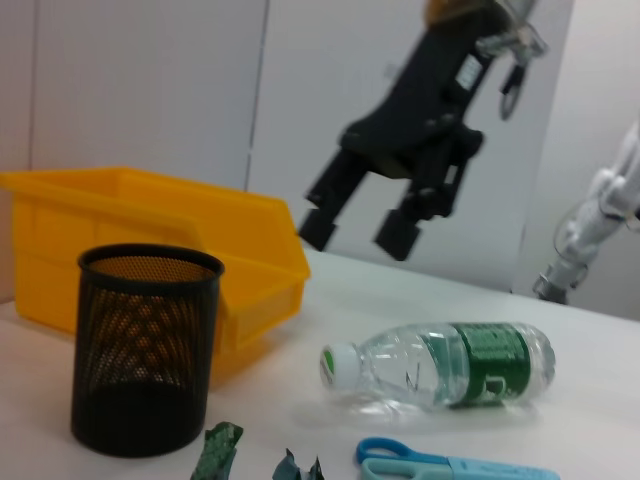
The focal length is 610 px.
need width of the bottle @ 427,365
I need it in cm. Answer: 5.6
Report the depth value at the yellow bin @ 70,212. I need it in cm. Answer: 45.0
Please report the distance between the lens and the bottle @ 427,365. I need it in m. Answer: 0.413
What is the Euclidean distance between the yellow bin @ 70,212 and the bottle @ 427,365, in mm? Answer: 278
